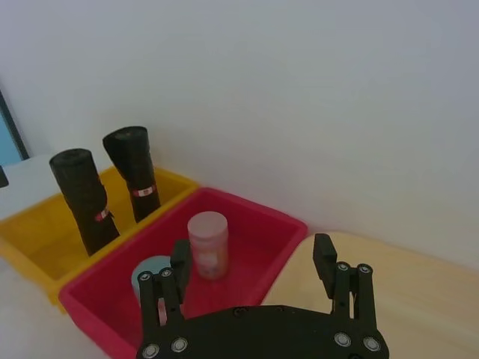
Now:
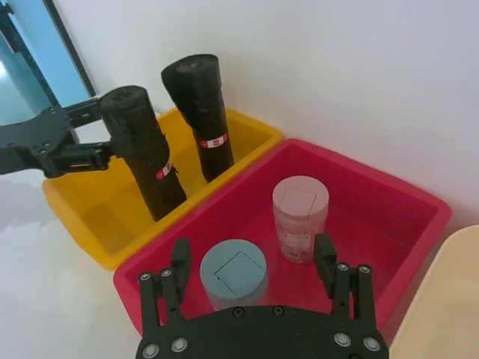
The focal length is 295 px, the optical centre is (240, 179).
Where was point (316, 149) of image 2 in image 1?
[222, 194]
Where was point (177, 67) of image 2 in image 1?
[115, 135]
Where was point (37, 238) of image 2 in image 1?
out of view
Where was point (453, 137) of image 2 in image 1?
[300, 180]
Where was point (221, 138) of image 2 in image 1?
[150, 188]
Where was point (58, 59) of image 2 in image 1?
out of view
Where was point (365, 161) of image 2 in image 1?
[255, 200]
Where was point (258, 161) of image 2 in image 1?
[178, 204]
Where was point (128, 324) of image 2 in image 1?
[65, 346]
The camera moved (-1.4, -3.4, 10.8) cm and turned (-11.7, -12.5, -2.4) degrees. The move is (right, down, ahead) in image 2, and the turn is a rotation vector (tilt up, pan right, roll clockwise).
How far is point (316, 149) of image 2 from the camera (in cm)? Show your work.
Match in image 1: (222, 194)
Lens distortion: small
With the camera's turn undone = (222, 194) rotated by (11.7, 12.5, 2.4) degrees = (288, 134)
Parallax in x = 288 - 316 = -28 px
Pixels from centre = 288 - 240 = 48 px
Depth = (focal length × move right - pixels from centre × move ahead) / parallax = (295 × (-1.4) - 48 × 10.8) / (-28) = (-413 - 518.4) / (-28) = -931.4 / (-28) = 33.3 cm
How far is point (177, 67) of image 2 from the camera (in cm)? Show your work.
Match in image 1: (115, 135)
Lens distortion: small
With the camera's turn undone = (115, 135) rotated by (11.7, 12.5, 2.4) degrees = (184, 72)
Parallax in x = 184 - 177 = 7 px, too small to triangulate
Depth ≈ 29.7 cm
